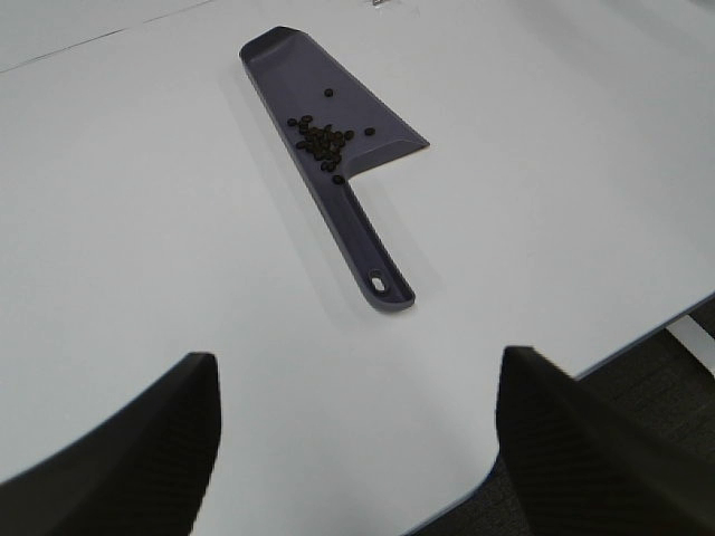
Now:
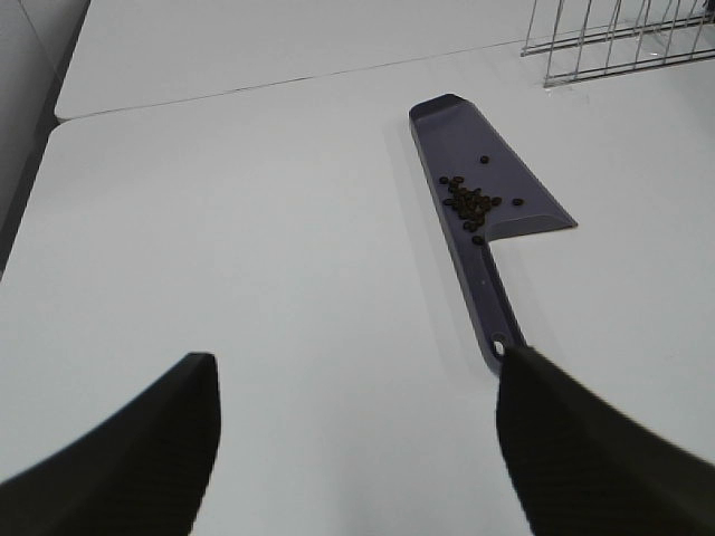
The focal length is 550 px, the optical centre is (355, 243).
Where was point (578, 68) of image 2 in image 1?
out of view
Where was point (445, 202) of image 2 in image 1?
[297, 146]
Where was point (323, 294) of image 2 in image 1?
[188, 271]
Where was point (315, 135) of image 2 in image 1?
[142, 96]
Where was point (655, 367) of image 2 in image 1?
[518, 266]
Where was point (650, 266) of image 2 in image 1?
[500, 170]
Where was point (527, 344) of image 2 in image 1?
[403, 275]
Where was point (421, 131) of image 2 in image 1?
[257, 72]
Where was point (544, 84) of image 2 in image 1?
[373, 1]
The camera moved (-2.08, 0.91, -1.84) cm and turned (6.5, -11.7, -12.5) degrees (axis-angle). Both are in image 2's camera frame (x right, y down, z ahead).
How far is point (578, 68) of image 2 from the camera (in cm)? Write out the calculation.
Match in image 1: out of view, so can't triangulate
Depth ≈ 63.7 cm
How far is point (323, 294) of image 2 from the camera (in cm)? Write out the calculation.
Match in image 1: (188, 271)
Lens distortion: small
With the camera's turn undone = (188, 271) rotated by (-6.5, 11.7, 12.5) degrees = (295, 308)
Parallax in x = 295 − 323 = -28 px
Pixels from centre = 295 − 355 = -60 px
Depth = (focal length × move right − pixels from centre × move ahead) ÷ parallax = (550 × (-2.08) − (-60) × (-1.84)) ÷ (-28) = (-1144 − 110.4) ÷ (-28) = -1254.4 ÷ (-28) = 44.8 cm
